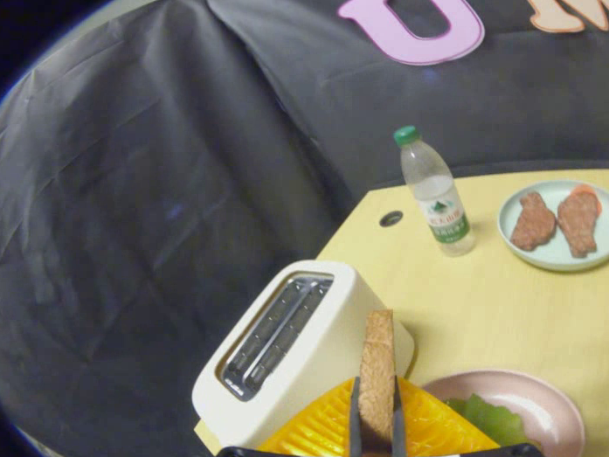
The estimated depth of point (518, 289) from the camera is 27.6 cm.
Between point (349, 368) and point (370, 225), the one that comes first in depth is point (349, 368).
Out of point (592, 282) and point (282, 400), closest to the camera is point (282, 400).
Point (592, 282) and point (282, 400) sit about 36.7 cm from each other.
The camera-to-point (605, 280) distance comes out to 19.0 cm.
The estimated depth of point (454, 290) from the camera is 34.3 cm.
